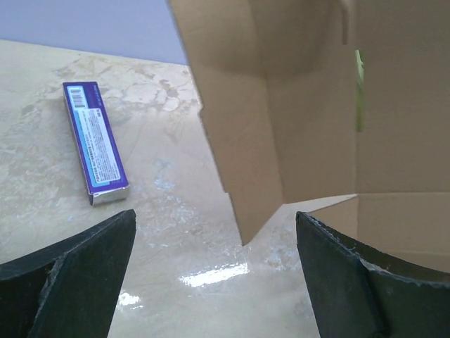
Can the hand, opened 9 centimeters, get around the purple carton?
yep
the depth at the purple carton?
As far as I can tell, the purple carton is 37.1 centimeters from the camera.
